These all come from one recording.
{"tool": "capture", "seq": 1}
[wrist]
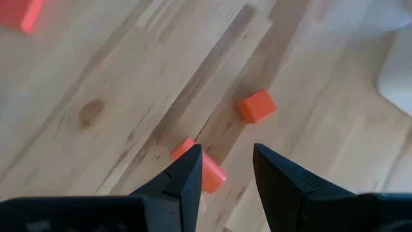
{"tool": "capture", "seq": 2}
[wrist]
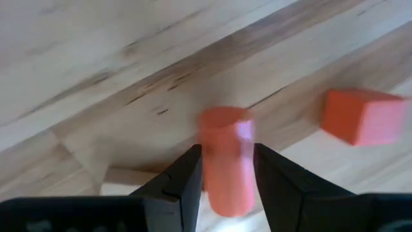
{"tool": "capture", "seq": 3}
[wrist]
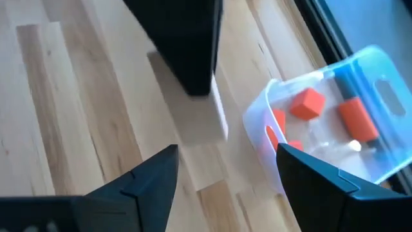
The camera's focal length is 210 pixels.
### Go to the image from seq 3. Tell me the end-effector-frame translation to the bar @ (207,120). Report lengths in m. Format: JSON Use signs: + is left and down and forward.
{"left_m": 0.01, "down_m": 0.00, "forward_m": 0.03}

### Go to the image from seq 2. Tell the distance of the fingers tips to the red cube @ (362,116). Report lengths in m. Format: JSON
{"result_m": 0.09}

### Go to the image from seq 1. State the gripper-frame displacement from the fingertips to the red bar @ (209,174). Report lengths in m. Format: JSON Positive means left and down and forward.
{"left_m": 0.01, "down_m": 0.08, "forward_m": 0.09}

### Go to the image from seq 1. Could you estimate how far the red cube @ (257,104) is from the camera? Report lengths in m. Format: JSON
{"result_m": 0.24}

